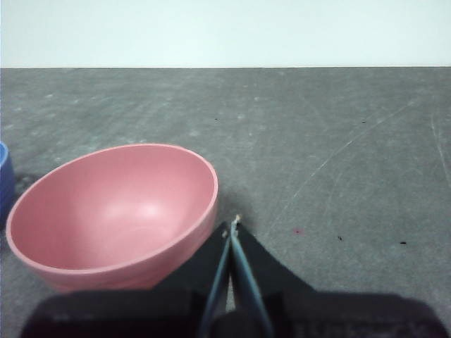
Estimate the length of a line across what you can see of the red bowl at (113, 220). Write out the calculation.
Actual size ≈ 14.6 cm
Edge pixels: (7, 221), (215, 213)
Apparent size = √((215 - 7)² + (221 - 213)²) = 208 px
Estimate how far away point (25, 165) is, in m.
0.421
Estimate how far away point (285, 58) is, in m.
0.727
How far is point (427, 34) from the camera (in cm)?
65.2
